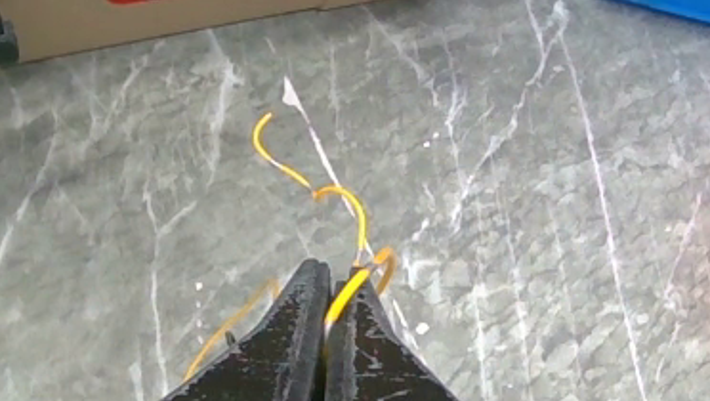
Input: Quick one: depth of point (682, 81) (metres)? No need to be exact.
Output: Maybe 0.62 metres.
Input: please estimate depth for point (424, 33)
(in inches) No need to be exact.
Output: The depth is 22 inches.
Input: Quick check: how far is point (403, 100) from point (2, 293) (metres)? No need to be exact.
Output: It's about 0.27 metres.
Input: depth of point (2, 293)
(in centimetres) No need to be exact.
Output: Close to 41 centimetres.
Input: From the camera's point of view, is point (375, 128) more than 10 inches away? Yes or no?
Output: Yes.
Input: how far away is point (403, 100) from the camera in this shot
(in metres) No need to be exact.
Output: It's roughly 0.54 metres from the lens.
